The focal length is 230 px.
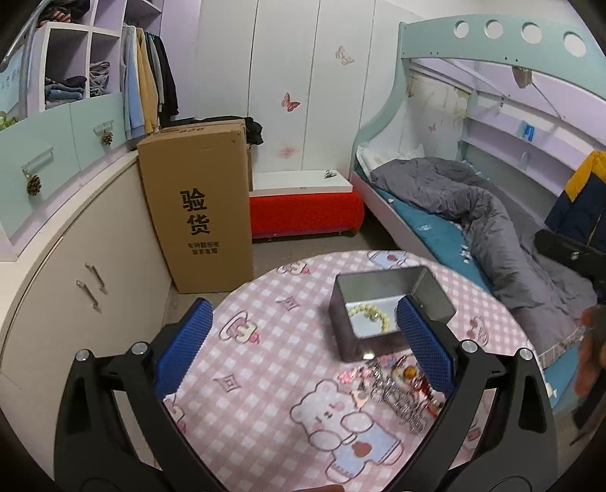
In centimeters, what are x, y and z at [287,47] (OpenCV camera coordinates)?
(-10.6, -115.5, 111.3)

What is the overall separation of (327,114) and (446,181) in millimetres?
893

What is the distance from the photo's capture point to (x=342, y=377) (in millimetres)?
231

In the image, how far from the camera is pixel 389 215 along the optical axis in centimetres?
125.1

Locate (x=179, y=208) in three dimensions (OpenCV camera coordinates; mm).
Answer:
(-514, -102, 862)

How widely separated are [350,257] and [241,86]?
132.8cm

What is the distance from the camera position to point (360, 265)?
1.287ft

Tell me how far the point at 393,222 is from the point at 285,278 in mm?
1015

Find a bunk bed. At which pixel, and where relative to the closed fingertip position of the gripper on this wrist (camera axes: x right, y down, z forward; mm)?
(436, 226), offset (665, -69, 922)

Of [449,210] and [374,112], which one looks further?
[374,112]

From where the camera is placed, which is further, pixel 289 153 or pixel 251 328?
pixel 289 153

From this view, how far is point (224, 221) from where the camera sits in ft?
3.143

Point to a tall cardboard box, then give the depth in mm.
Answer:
[196, 211], 889 mm

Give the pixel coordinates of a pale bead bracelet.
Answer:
(371, 316)

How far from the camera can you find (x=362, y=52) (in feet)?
3.922

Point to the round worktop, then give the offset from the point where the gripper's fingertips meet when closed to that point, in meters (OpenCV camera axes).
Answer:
[265, 359], offset (-0.046, 0.115, 0.115)

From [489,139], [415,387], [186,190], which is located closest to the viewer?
[415,387]

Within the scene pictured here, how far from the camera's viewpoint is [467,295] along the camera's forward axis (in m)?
0.336

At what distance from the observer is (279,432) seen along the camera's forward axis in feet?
0.564

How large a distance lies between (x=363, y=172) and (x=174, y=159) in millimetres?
1199

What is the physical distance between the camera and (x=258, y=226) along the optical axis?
4.590 feet
